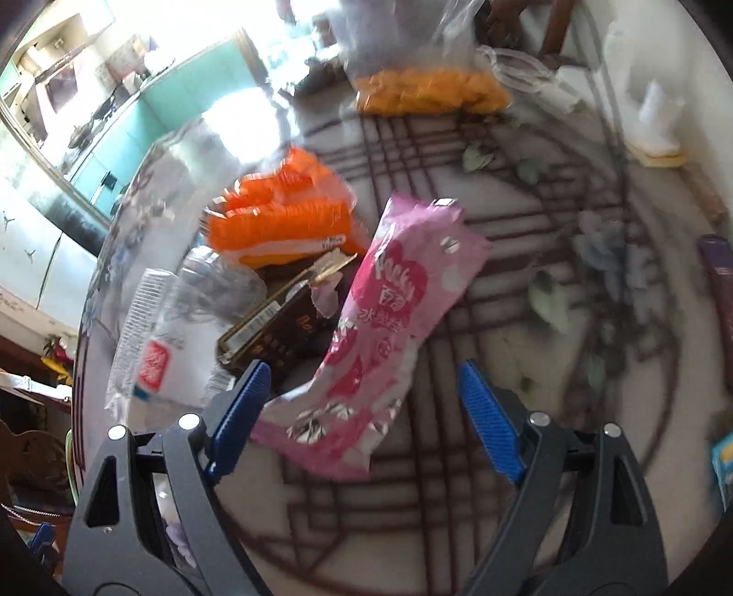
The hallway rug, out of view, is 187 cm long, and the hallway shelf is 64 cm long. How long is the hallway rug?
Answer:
187 cm
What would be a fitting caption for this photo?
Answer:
A gripper with blue pads reaches toward a table scattered with wrappers and packaging.
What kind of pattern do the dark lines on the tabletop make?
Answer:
They form a lattice of crossing straight lines inside a large circle.
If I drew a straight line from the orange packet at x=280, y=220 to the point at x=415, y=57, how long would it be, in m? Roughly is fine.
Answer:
0.23 m.
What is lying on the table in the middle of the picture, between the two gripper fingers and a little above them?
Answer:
A pink wrapper
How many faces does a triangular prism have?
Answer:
Five
